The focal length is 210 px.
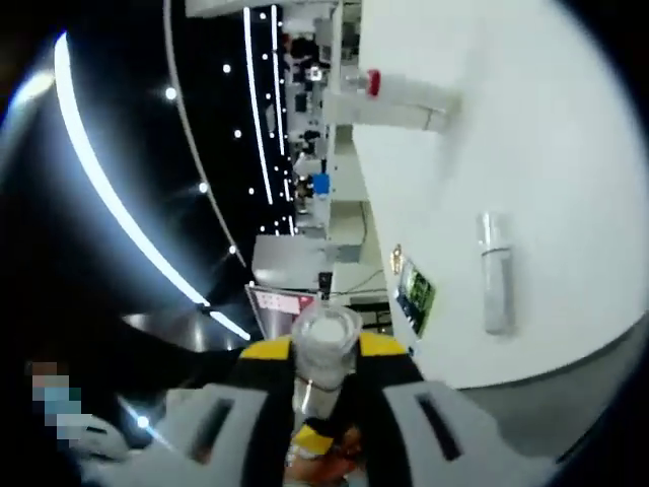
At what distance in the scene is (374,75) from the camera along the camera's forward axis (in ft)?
0.63

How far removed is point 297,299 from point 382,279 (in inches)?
63.84

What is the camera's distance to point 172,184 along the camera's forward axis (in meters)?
2.21

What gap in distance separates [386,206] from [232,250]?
399.4 cm

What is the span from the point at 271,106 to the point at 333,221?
13.483 feet

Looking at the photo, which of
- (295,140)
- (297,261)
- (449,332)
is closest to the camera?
(449,332)

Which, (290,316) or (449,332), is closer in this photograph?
(449,332)

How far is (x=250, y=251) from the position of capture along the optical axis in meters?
5.11

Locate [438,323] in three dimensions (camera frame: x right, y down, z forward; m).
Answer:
(0.183, 0.131, 0.290)

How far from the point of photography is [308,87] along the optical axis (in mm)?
4201

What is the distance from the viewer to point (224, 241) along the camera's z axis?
12.569ft

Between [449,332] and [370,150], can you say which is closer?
[449,332]

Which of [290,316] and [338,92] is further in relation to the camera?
[290,316]

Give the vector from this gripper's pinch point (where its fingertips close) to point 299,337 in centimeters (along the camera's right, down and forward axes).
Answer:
(-2.5, -0.4, -2.2)

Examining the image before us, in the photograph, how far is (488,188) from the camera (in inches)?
7.26

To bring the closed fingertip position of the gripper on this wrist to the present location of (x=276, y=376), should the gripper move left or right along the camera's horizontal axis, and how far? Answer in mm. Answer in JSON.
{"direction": "left", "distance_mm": 29}

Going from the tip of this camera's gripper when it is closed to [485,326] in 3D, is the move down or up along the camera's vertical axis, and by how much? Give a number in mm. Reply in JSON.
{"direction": "down", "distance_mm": 42}

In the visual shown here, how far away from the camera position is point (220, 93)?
2805 mm

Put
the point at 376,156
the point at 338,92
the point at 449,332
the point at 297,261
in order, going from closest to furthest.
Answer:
the point at 338,92, the point at 449,332, the point at 376,156, the point at 297,261

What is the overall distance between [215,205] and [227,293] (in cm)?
182.9

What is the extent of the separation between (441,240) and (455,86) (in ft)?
0.79

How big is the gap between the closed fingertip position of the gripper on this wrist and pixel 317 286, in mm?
4524

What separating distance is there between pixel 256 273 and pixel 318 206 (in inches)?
87.61

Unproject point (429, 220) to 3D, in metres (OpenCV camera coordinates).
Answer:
(0.182, -0.037, 0.337)

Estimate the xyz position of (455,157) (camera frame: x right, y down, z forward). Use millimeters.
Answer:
(184, -119, 241)

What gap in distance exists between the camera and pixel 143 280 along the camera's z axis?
1765 millimetres

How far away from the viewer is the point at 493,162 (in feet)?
0.55
